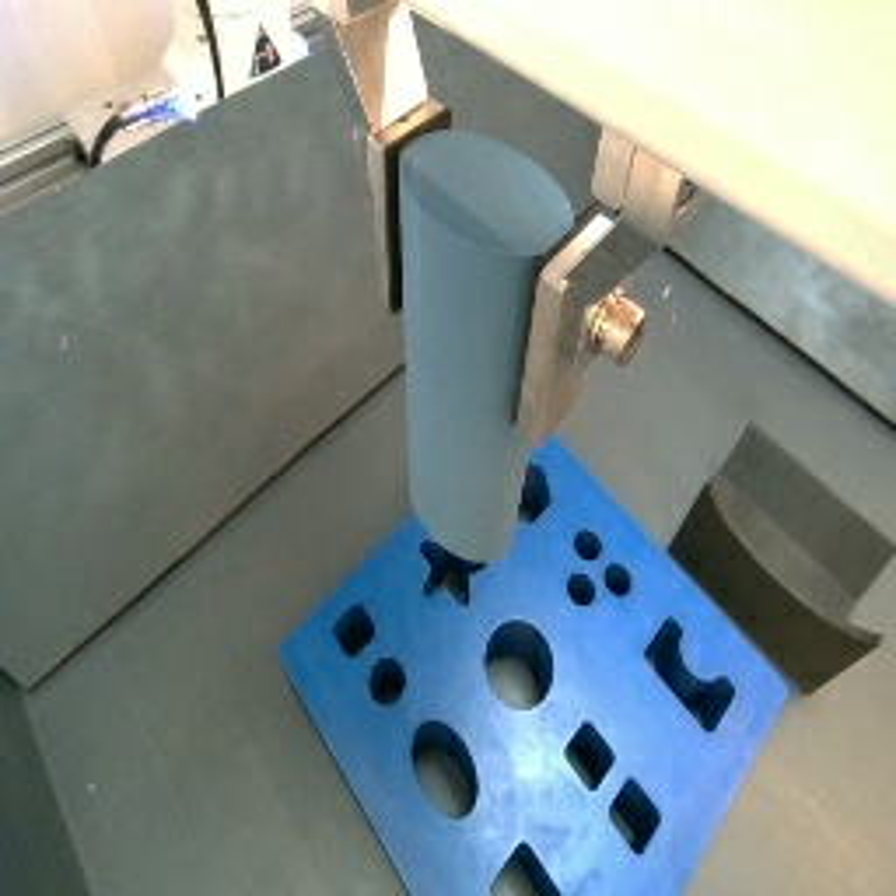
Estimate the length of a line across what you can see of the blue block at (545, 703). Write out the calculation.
Real span ~ 22.4 cm
Edges: (391, 848), (682, 576)
Span in the image = sqrt((682 - 391)**2 + (848 - 576)**2) = 398 px
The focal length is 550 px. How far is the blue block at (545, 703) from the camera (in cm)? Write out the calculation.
Distance from the camera = focal length * real span / span in the image = 550 * 22.4 / 398 = 31.0 cm
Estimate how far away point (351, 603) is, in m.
0.35
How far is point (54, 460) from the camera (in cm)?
36.9
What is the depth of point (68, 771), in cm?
35.0
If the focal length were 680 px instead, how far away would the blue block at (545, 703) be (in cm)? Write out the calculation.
Distance from the camera = focal length * real span / span in the image = 680 * 22.4 / 398 = 38.3 cm
